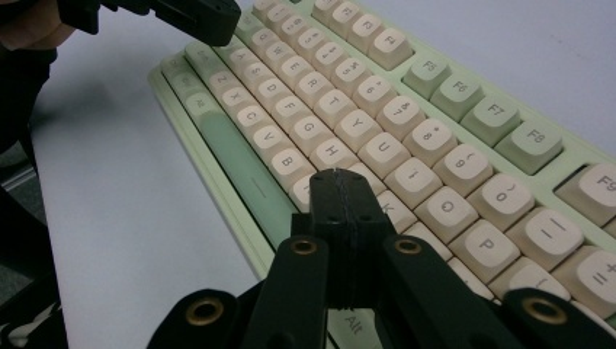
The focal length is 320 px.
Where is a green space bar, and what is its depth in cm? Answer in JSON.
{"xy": [268, 202], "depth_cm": 14.3}
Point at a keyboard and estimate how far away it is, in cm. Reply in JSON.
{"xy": [326, 92], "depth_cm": 16.8}
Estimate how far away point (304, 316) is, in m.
0.050
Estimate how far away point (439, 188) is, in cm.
13.2
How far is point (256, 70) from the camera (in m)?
0.188
